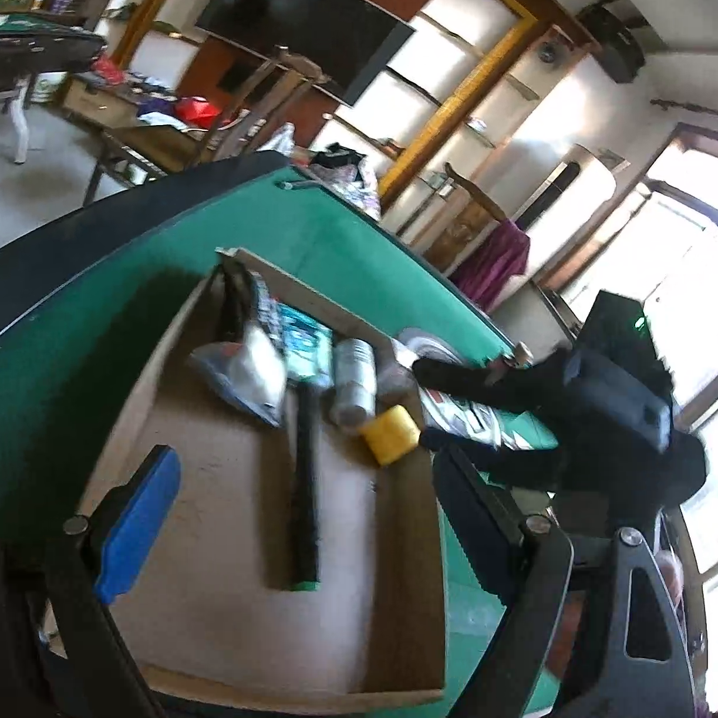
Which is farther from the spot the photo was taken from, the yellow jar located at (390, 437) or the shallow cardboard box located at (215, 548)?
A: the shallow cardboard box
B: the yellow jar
B
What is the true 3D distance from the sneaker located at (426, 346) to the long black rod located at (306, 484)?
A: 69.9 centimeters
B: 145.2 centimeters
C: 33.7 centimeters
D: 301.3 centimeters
C
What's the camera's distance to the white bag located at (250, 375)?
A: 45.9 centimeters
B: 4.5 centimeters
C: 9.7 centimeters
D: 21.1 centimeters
D
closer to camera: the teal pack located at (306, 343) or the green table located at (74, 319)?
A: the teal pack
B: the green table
B
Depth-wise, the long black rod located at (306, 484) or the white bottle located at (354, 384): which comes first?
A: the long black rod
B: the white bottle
A
